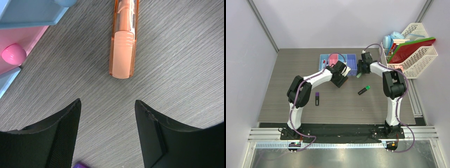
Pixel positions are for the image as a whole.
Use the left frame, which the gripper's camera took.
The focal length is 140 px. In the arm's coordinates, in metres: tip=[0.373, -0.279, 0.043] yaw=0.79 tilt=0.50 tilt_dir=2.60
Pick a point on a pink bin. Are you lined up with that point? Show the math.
Pink bin: pixel (20, 38)
Where the gripper would land: (112, 91)
Offset right in the image ≈ -0.077 m
Offset up in the image ≈ 0.065 m
Image right, in the arm's axes = (cos(yaw), sin(yaw)) = (cos(0.79), sin(0.79)) = (0.704, 0.710)
Image up, in the arm's axes = (-sin(yaw), cos(yaw)) = (-0.710, 0.704)
Move = offset right * image right + offset up * image up = -0.077 * (0.704, 0.710) + 0.065 * (-0.710, 0.704) = (-0.100, -0.009) m
Goal = tip + move = (0.373, -0.279) + (-0.100, -0.009) = (0.273, -0.288) m
Length of the move = sqrt((-0.100)^2 + (-0.009)^2) = 0.100 m
Lined up (within 0.02 m)? 0.100 >= 0.02, so no
